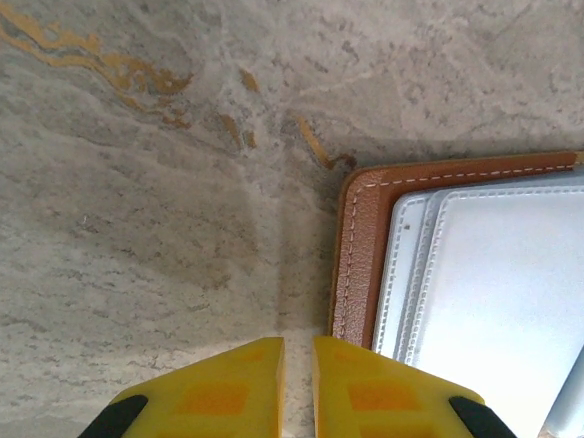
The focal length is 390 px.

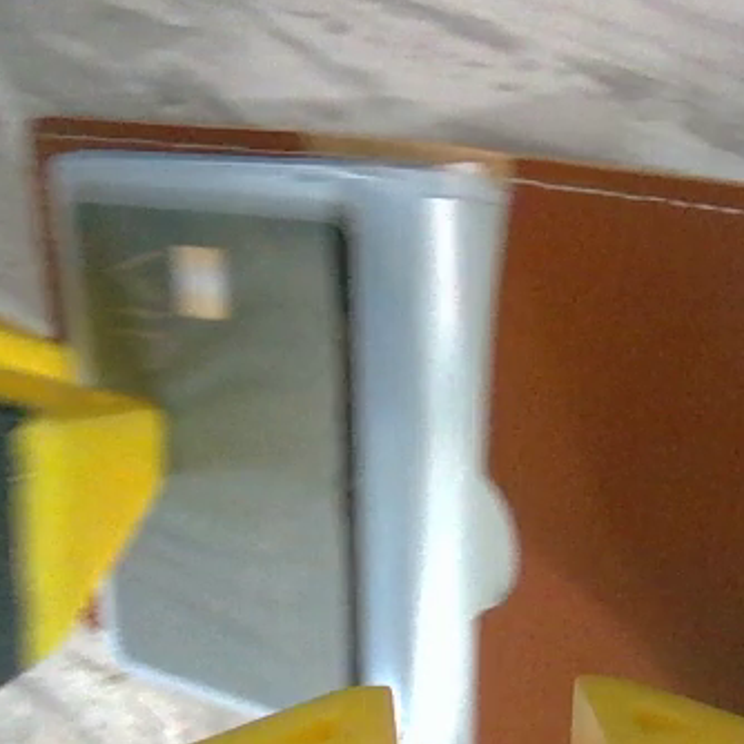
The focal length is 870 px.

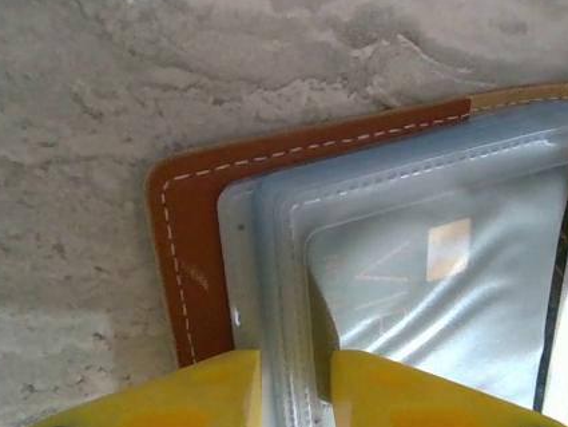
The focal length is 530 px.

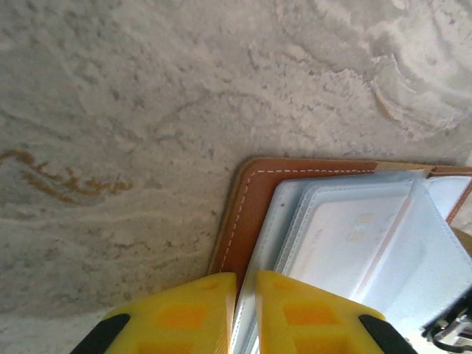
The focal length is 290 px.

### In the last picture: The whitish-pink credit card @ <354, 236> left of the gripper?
No.

